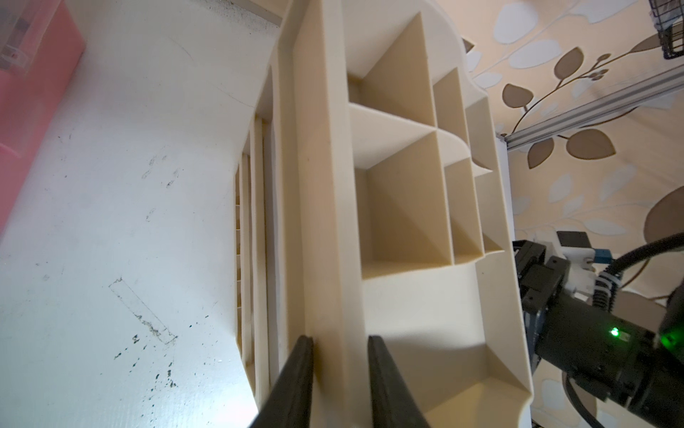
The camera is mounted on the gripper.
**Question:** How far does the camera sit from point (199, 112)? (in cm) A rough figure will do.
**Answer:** 31 centimetres.

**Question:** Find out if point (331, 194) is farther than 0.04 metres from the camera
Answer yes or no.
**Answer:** Yes.

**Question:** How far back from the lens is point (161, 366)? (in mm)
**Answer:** 259 millimetres.

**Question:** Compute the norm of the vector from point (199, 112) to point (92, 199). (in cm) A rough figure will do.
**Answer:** 15 centimetres.

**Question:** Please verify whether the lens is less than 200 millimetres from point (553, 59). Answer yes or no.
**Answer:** No.

